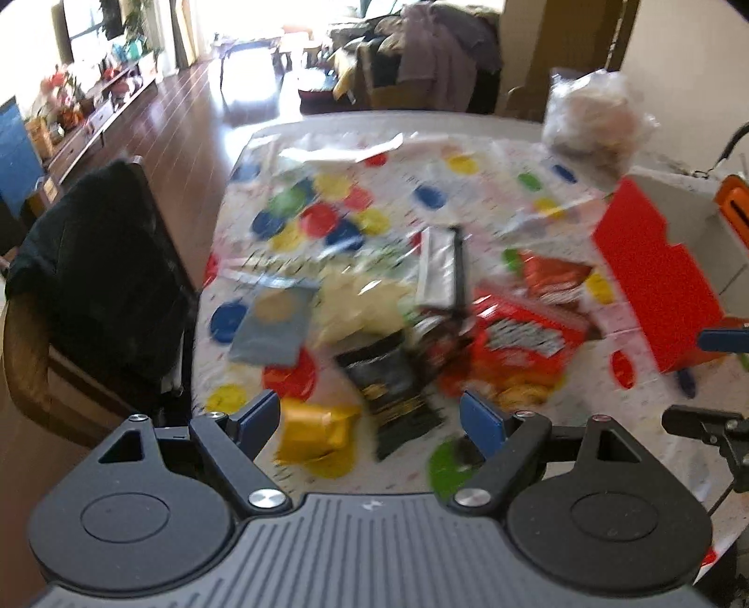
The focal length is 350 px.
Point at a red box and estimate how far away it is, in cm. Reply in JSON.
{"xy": [656, 276], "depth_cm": 28.0}
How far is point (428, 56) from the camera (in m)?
1.451
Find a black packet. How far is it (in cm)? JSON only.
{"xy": [393, 388], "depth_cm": 23.2}
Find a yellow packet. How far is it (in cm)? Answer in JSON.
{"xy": [318, 435], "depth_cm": 21.5}
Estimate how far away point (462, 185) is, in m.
0.425
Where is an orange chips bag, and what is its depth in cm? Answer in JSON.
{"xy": [520, 341], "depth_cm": 24.8}
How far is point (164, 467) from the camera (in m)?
0.063
